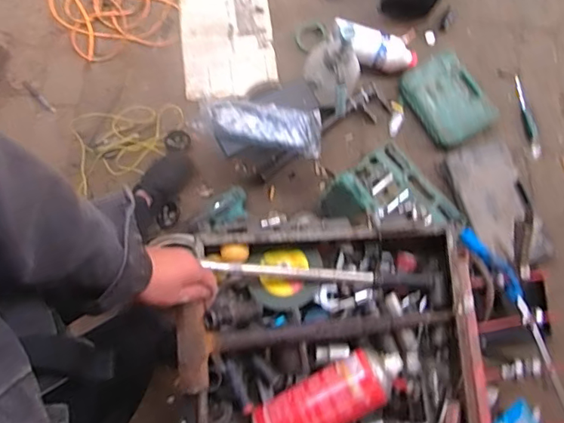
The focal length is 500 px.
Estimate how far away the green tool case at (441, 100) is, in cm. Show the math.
Opposite edges: (419, 63), (473, 137)
Actual size ≈ 26.6 cm
Apparent size = √((473 - 419)² + (137 - 63)²) = 92 px
Distance = focal length × actual size / apparent size = 500 × 26.6 / 92 = 144.6 cm
